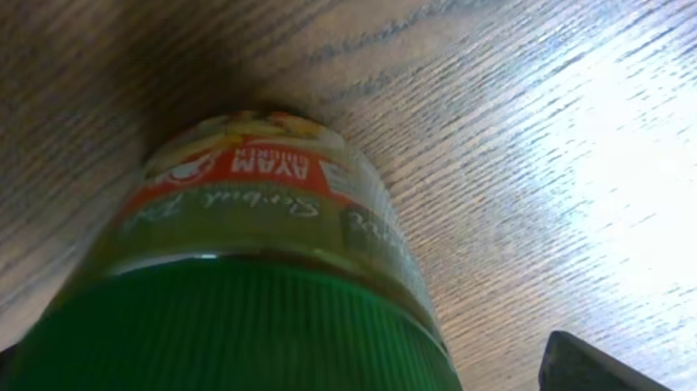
The scene depth at the green lid seen at (237, 358) is 4cm.
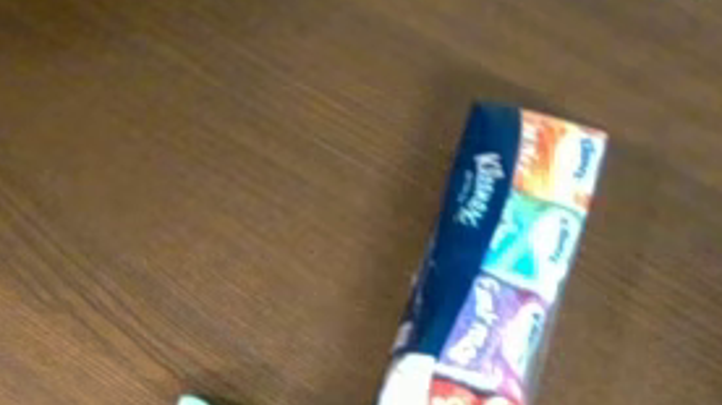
The scene depth at pixel (257, 30) is 55cm.
